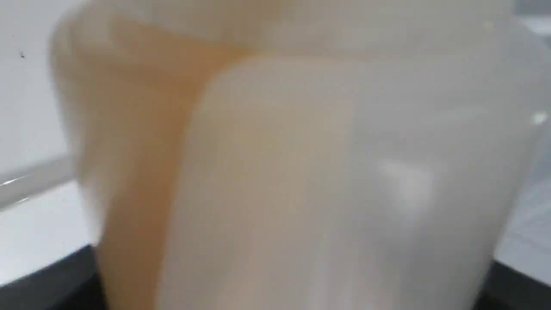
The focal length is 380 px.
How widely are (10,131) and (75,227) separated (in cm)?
14.1

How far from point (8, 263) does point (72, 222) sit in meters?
0.06

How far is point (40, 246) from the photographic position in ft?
1.05

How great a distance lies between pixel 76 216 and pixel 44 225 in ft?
0.11

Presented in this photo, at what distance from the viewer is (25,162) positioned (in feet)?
0.86

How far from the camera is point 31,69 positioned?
230 millimetres

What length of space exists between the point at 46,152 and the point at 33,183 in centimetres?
2.6

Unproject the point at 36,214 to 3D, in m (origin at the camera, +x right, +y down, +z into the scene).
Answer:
(-0.182, 0.052, 0.296)

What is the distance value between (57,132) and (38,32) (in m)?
0.08

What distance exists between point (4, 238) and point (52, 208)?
40 mm

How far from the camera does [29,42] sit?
0.725ft

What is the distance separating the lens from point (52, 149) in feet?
0.91

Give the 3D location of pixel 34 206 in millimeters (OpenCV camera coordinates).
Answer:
(-180, 45, 289)

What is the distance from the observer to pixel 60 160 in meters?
0.29

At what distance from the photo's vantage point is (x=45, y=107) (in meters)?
0.25

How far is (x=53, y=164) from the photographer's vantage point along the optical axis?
28.5 centimetres

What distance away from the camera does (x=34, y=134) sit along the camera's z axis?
10.09 inches

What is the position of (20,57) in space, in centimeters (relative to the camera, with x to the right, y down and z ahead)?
(-14.5, -5.0, 22.0)
